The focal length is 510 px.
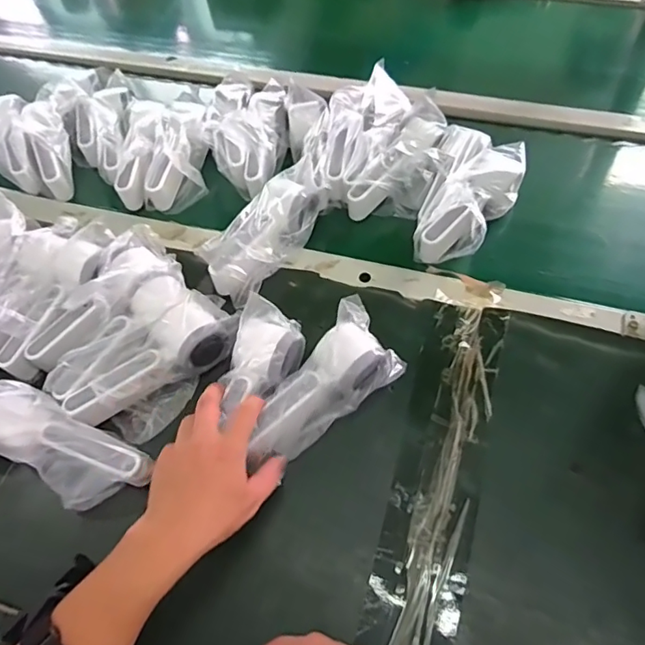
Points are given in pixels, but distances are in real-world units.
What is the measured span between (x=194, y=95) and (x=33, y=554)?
1.968 ft

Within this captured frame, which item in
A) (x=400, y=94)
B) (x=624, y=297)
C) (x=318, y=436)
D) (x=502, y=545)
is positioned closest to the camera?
(x=502, y=545)

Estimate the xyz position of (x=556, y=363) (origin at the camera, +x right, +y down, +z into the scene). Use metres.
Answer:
(0.234, 0.041, 0.497)

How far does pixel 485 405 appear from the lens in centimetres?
48.5

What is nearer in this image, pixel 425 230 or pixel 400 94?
pixel 425 230

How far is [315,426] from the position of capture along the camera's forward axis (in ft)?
1.568

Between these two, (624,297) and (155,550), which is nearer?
(155,550)

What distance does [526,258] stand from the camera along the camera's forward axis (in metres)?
0.607

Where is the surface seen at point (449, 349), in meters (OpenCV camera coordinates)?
(0.134, 0.029, 0.528)

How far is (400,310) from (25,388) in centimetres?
38.2

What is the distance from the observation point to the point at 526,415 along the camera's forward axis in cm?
47.4

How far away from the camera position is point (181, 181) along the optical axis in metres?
0.695

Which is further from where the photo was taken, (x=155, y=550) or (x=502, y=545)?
(x=502, y=545)

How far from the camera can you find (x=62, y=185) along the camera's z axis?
69.2 cm

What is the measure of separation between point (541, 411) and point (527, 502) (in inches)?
3.52

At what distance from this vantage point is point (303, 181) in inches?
23.94

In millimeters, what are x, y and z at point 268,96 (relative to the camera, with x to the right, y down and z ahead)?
(-74, -313, 715)

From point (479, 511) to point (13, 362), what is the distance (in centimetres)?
48.4

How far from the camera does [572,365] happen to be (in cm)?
49.4

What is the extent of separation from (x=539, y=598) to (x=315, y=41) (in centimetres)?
136.1

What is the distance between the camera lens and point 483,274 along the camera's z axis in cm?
60.5

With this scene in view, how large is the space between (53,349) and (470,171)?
504 millimetres

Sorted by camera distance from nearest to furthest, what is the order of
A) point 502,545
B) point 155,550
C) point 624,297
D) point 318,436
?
point 155,550 → point 502,545 → point 318,436 → point 624,297
